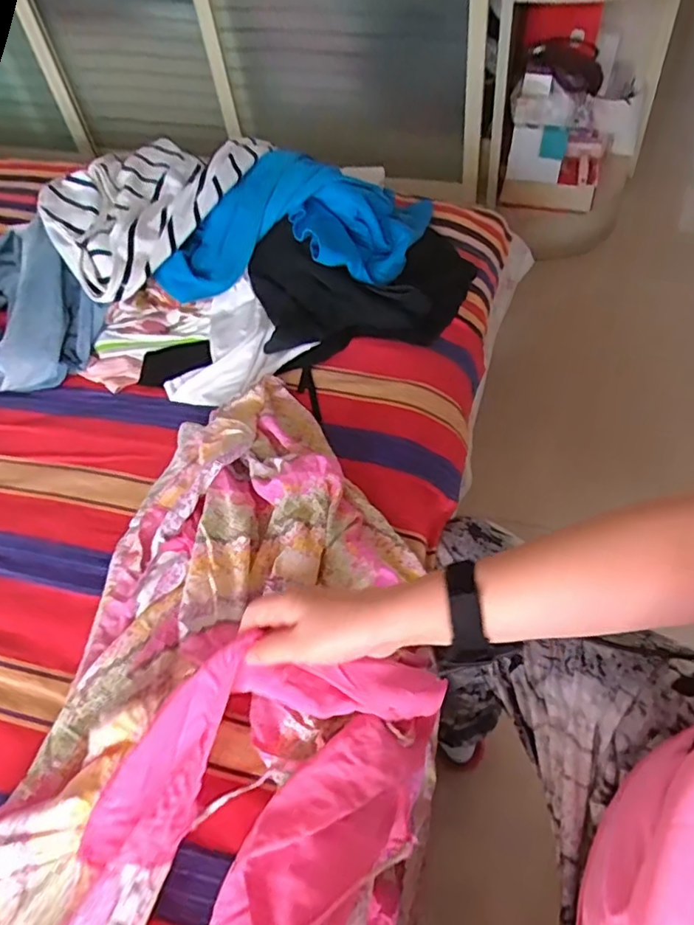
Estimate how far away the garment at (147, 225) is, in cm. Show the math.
Opposite edges: (254, 138), (97, 303)
Real span ≈ 33.5 cm
Apparent span = √((254 − 97)² + (303 − 138)²) = 228 px
Focal length ≈ 580 px
Distance from the camera = focal length × real span / apparent span = 580 × 33.5 / 228 = 85.2 cm
